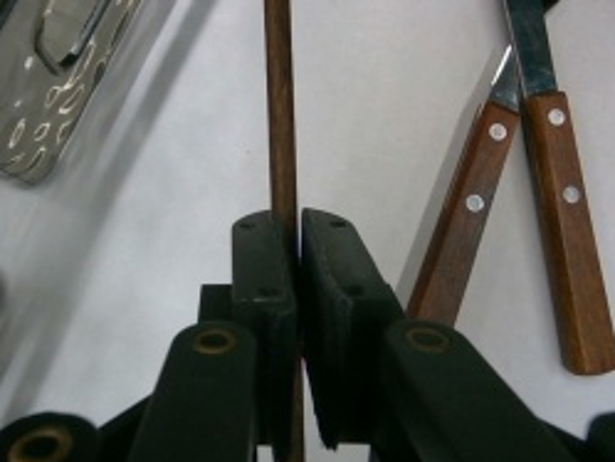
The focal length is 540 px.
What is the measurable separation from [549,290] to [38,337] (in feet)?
0.59

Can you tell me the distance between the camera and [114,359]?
0.18 metres

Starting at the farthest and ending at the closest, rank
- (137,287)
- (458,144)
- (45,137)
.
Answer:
(458,144), (137,287), (45,137)

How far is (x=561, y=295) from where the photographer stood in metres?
0.20

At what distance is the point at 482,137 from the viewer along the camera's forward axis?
19.3cm

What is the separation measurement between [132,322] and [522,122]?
0.512 ft

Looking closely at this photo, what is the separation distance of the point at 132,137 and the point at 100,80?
0.92 inches

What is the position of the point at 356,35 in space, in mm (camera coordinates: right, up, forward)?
(18, 72, 198)

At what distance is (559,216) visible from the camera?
0.637ft

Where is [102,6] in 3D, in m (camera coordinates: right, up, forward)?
(-0.061, 0.067, 0.151)

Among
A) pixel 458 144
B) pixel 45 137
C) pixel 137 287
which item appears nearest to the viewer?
pixel 45 137

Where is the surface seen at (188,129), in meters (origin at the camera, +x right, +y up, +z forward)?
(-0.042, 0.036, 0.185)

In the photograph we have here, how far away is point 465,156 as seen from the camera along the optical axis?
194mm

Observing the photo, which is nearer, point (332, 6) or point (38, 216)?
point (38, 216)

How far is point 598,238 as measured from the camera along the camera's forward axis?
208mm

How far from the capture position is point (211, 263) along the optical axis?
18.4 cm

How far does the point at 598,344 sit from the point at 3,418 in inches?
7.93

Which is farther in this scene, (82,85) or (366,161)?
(366,161)

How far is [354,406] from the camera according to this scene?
0.220 ft

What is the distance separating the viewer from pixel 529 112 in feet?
0.65

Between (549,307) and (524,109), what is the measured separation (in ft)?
0.23

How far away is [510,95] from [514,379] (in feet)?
0.33
